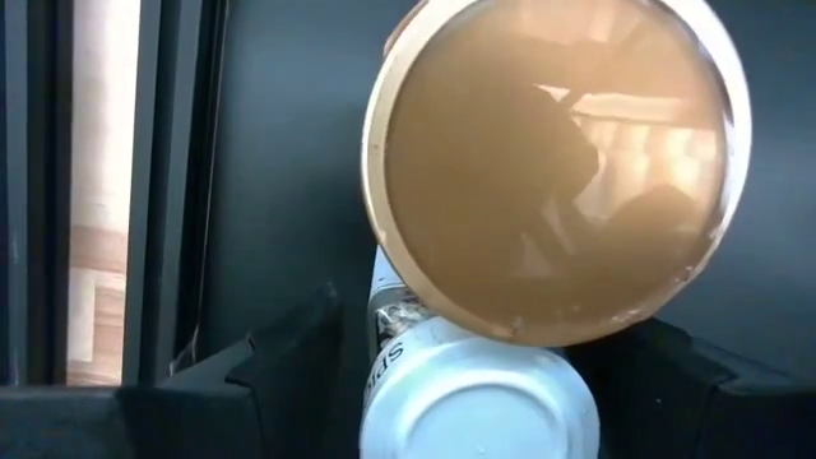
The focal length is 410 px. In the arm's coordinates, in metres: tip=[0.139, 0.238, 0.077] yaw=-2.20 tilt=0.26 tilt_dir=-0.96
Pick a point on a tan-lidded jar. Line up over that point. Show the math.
Tan-lidded jar: at (548, 166)
Spot straight below the gripper: (450, 305)
Offset right in the image ≈ 0.007 m
Offset up in the image ≈ 0.034 m
Image right, in the arm's axes = (cos(yaw), sin(yaw)) = (cos(-2.20), sin(-2.20)) = (-0.589, -0.808)
Image up, in the arm's axes = (-sin(yaw), cos(yaw)) = (0.808, -0.589)
Move = offset right × image right + offset up × image up = 0.007 × (-0.589, -0.808) + 0.034 × (0.808, -0.589) = (0.023, -0.026) m
Goal = tip + move = (0.139, 0.238) + (0.023, -0.026) = (0.162, 0.212) m
Distance to move = √(0.023² + (-0.026)²) = 0.035 m
Lined up already (within 0.02 m)? 0.035 ≥ 0.02, so no
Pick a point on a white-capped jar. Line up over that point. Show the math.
White-capped jar: at (478, 402)
Spot straight below the gripper: (450, 305)
Offset right in the image ≈ -0.002 m
Offset up in the image ≈ -0.008 m
Image right, in the arm's axes = (cos(yaw), sin(yaw)) = (cos(-2.20), sin(-2.20)) = (-0.589, -0.808)
Image up, in the arm's axes = (-sin(yaw), cos(yaw)) = (0.808, -0.589)
Move = offset right × image right + offset up × image up = -0.002 × (-0.589, -0.808) + (-0.008) × (0.808, -0.589) = (-0.005, 0.006) m
Goal = tip + move = (0.139, 0.238) + (-0.005, 0.006) = (0.134, 0.244) m
Distance to move = √((-0.005)² + 0.006²) = 0.008 m
Lined up already (within 0.02 m)? 0.008 < 0.02, so yes
